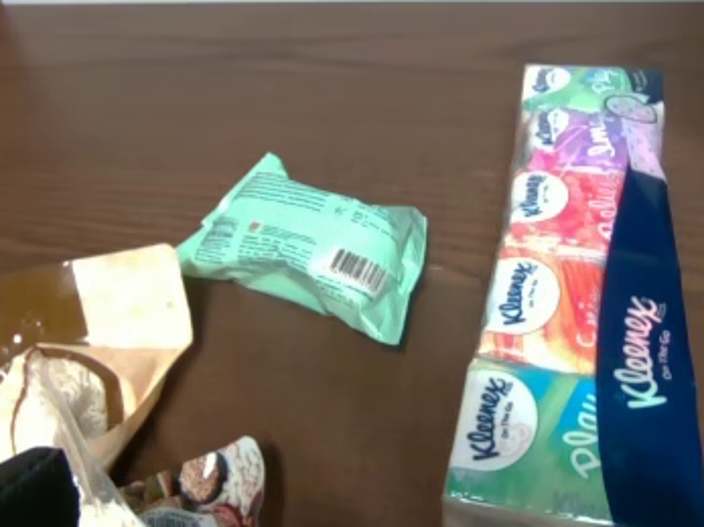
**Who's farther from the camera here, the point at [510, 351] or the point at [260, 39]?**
point at [260, 39]

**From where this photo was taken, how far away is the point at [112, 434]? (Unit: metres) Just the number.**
0.256

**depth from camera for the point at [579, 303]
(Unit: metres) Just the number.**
0.229

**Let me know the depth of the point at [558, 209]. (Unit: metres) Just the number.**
0.262

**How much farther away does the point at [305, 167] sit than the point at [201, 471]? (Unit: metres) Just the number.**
0.174

